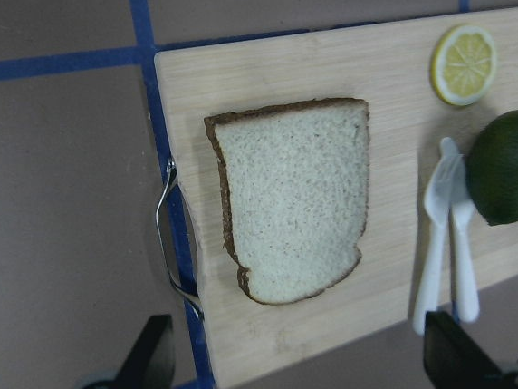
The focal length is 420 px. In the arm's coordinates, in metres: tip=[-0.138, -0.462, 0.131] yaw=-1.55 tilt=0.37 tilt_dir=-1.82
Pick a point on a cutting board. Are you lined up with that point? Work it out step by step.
Cutting board: pixel (374, 63)
Spot straight below the gripper: (217, 225)
Error right in the image: about 0.113 m
Error up in the image: about 0.101 m
Image right, in the arm's axes = (cos(yaw), sin(yaw)) = (cos(-1.55), sin(-1.55)) = (0.021, -1.000)
Image up, in the arm's axes = (-sin(yaw), cos(yaw)) = (1.000, 0.021)
Move = error right * image right + error up * image up = 0.113 * (0.021, -1.000) + 0.101 * (1.000, 0.021) = (0.103, -0.111) m
Target = tip + move = (-0.138, -0.462) + (0.103, -0.111) = (-0.035, -0.573) m
Distance to move = sqrt(0.103^2 + (-0.111)^2) = 0.151 m
Lined up (within 0.02 m)? 0.151 >= 0.02, so no
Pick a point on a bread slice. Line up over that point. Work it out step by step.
Bread slice: pixel (293, 160)
Spot straight below the gripper: (217, 225)
Error right in the image: about 0.047 m
Error up in the image: about 0.042 m
Image right, in the arm's axes = (cos(yaw), sin(yaw)) = (cos(-1.55), sin(-1.55)) = (0.021, -1.000)
Image up, in the arm's axes = (-sin(yaw), cos(yaw)) = (1.000, 0.021)
Move = error right * image right + error up * image up = 0.047 * (0.021, -1.000) + 0.042 * (1.000, 0.021) = (0.043, -0.046) m
Target = tip + move = (-0.138, -0.462) + (0.043, -0.046) = (-0.095, -0.508) m
Distance to move = sqrt(0.043^2 + (-0.046)^2) = 0.063 m
Already lined up (within 0.02 m)? 0.063 >= 0.02, so no
